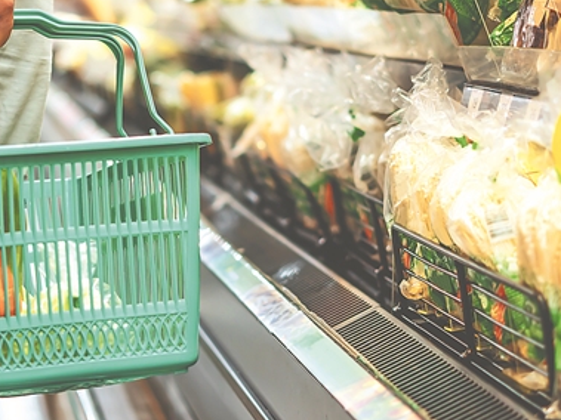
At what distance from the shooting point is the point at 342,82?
2270 millimetres

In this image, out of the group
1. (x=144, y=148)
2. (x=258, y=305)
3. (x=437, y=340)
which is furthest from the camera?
(x=258, y=305)

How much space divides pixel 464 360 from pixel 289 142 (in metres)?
0.93

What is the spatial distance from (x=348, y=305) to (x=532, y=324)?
1.84 feet

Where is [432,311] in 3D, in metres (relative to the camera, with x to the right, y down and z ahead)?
(0.23, 0.15, 1.67)

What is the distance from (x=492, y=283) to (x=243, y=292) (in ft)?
2.39

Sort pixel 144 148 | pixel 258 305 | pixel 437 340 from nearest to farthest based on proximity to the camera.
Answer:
1. pixel 144 148
2. pixel 437 340
3. pixel 258 305

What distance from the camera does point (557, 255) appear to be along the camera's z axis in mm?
1237

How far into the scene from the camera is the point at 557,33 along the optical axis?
146 cm

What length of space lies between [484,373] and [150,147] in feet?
1.79

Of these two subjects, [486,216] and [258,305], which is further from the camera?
[258,305]

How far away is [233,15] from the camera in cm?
323

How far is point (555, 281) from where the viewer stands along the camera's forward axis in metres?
1.25

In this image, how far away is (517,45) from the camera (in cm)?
156

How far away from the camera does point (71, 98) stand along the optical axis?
5663 mm

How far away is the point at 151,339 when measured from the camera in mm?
1318

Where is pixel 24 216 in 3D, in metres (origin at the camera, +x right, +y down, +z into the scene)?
(-0.30, 0.01, 1.26)

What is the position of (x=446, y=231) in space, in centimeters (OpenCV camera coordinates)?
(23, 3, 153)

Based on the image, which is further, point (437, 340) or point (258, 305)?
point (258, 305)

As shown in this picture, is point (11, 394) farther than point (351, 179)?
No

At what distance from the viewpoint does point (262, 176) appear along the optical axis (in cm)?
270

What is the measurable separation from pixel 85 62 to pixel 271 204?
327 centimetres

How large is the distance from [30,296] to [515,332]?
58cm
